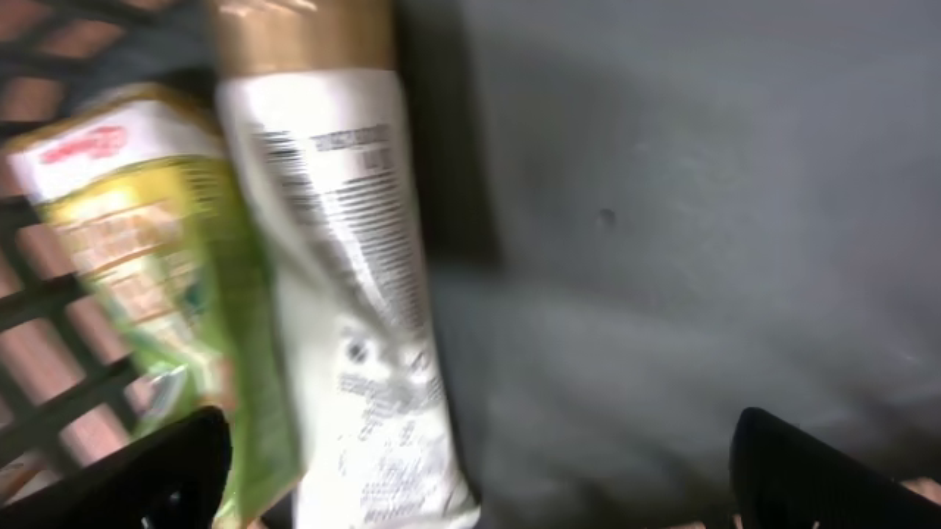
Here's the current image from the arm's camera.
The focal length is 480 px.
Q1. If the robot turned its wrist camera as little as possible so that the wrapper at x=147, y=265 just slipped out of view, would it turn left or right?
(A) right (B) left
A1. (A)

Q2. If columns are counted from the image's left edge, is the pouch at x=353, y=294's column number minus the wrapper at x=147, y=265's negative or positive?
(A) positive (B) negative
A2. (A)

